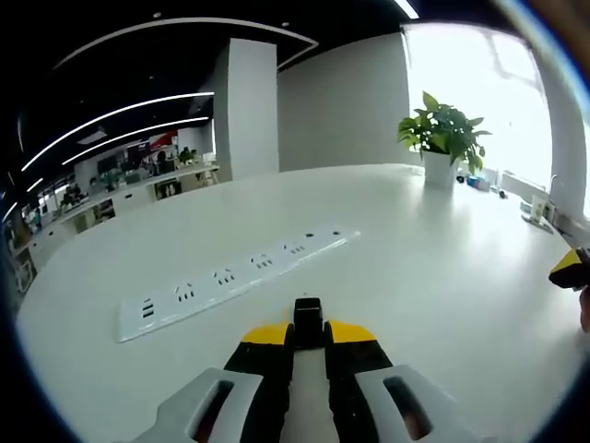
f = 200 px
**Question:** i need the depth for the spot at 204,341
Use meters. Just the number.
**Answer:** 0.110

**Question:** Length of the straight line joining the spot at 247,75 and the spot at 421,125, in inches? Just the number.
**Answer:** 86.5

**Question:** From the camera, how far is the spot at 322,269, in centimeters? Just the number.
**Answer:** 18.9

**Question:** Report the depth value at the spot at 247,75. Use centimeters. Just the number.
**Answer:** 170.8

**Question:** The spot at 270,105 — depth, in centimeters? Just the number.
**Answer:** 207.8

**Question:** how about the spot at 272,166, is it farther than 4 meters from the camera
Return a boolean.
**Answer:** False

